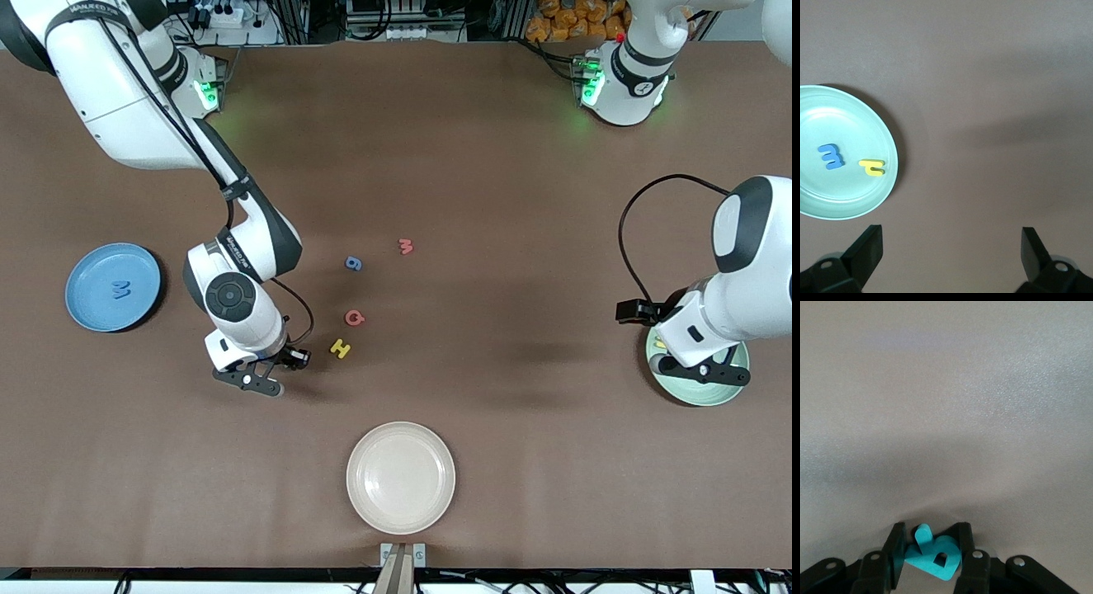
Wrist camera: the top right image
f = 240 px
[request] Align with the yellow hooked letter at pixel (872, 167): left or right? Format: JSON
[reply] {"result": "left"}
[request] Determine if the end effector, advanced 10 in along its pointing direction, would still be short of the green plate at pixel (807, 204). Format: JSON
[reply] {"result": false}
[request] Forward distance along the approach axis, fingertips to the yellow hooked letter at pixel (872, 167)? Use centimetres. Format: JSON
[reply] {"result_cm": 18.9}
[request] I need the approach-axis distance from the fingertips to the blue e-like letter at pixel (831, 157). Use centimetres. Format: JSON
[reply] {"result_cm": 18.1}
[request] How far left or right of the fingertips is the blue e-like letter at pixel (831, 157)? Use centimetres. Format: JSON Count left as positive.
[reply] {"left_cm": 18.8}
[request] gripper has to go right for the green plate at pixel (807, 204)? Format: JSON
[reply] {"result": false}
